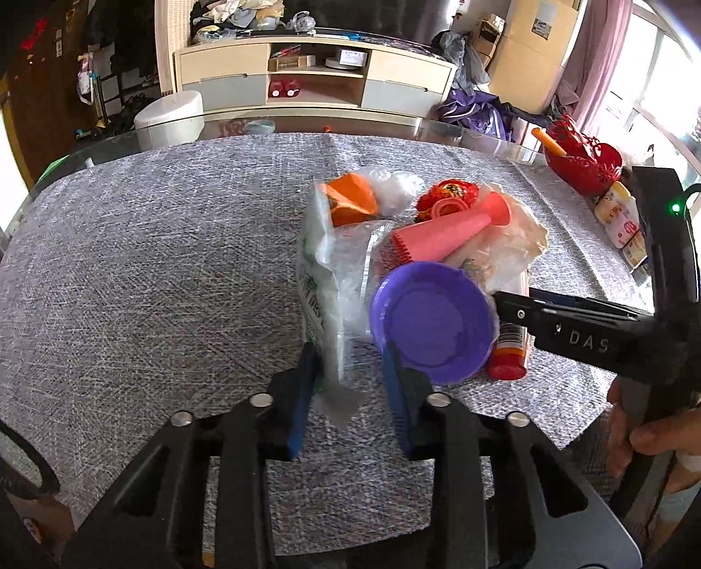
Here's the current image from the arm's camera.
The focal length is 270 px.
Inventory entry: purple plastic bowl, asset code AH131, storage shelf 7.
Is the surface at x=146, y=117 or the surface at x=198, y=170 the nearer one?
surface at x=198, y=170
Which is the closer of the two, the surface at x=299, y=427 or the surface at x=221, y=100?
surface at x=299, y=427
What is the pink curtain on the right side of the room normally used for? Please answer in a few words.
Covering a window
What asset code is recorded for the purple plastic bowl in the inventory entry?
The recorded asset code is AH131.
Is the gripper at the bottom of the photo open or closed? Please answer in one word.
Open
What distance is the grey woven cloth near x=153, y=263 from the camera at, in cm? Digits only.
16.3
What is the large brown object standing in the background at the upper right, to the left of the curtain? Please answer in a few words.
A cardboard box
